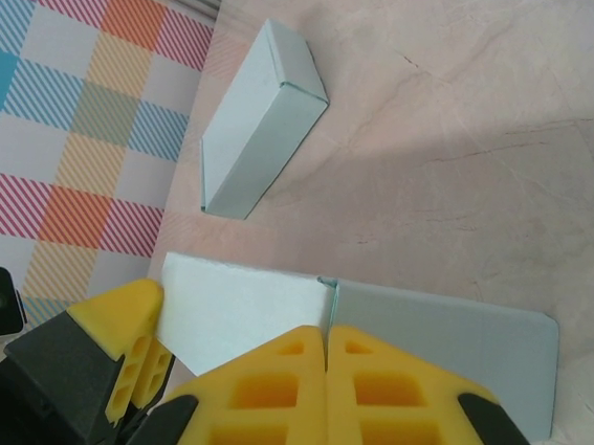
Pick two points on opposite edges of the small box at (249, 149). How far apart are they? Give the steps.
Real size ≈ 17.3 cm
Edge pixels: (214, 214), (306, 45)
Size in pixels = sqrt((306 - 214)^2 + (214 - 45)^2) = 192 px
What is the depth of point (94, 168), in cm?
66.7
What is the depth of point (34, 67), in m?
0.62
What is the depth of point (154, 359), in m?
0.21
